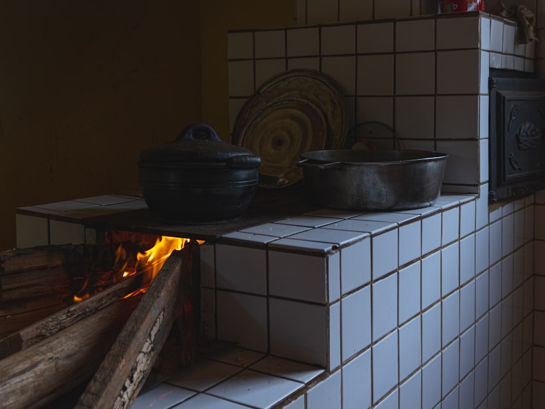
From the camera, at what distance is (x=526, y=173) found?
241cm

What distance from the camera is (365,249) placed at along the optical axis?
1598mm

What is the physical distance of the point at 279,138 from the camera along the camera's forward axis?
7.64ft

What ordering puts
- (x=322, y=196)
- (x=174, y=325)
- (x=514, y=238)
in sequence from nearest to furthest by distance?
(x=174, y=325), (x=322, y=196), (x=514, y=238)

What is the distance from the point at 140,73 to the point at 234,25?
23.2 inches

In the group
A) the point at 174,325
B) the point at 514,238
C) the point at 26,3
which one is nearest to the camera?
the point at 174,325

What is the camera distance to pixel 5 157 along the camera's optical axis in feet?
10.2

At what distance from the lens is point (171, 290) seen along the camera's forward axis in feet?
4.85

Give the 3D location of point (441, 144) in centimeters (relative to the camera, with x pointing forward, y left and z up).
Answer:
(218, -53, 19)

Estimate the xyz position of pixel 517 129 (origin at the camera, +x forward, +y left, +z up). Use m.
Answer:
(2.33, -0.82, 0.25)

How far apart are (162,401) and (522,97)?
5.28ft

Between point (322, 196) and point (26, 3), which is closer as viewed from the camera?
point (322, 196)

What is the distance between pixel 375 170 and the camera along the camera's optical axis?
5.95 feet

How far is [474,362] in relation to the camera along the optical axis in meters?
2.24

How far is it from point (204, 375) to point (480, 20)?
4.36ft

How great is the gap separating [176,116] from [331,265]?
100 inches

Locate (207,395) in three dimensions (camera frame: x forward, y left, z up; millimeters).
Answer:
(1364, 127, -372)

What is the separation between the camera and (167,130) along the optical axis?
382cm

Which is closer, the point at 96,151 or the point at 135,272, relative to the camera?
the point at 135,272

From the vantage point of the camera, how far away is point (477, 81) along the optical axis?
2100mm

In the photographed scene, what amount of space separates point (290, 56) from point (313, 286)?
112 cm

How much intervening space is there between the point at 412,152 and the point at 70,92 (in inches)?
74.5

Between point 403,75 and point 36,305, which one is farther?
point 403,75
